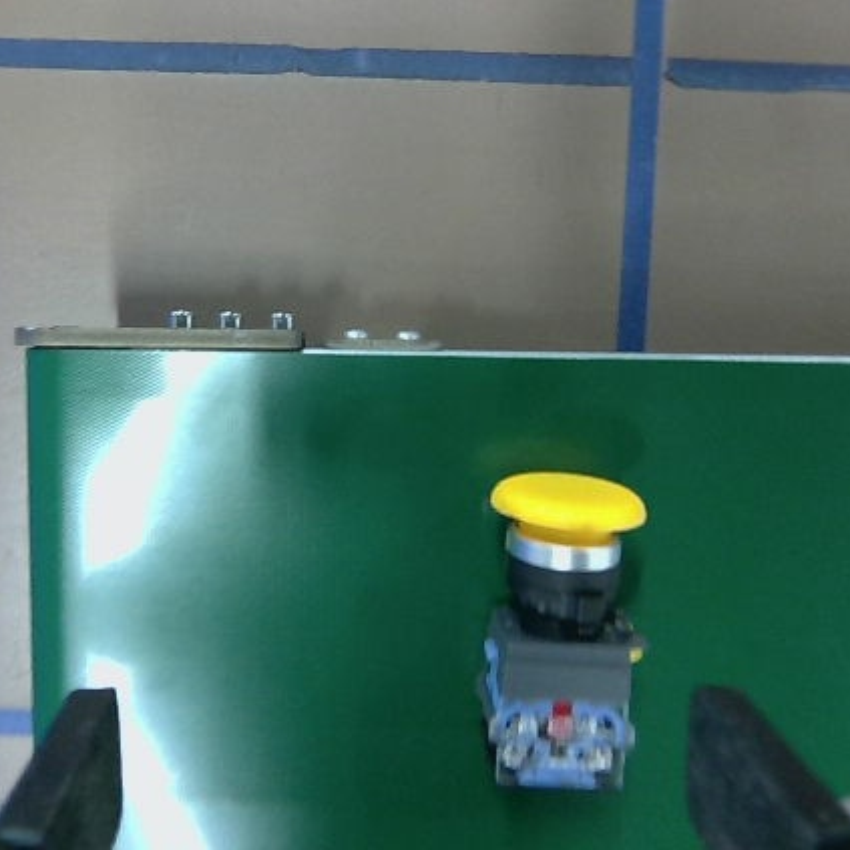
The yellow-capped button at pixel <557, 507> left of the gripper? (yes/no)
no
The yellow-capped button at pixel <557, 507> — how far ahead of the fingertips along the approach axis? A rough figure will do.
10 centimetres
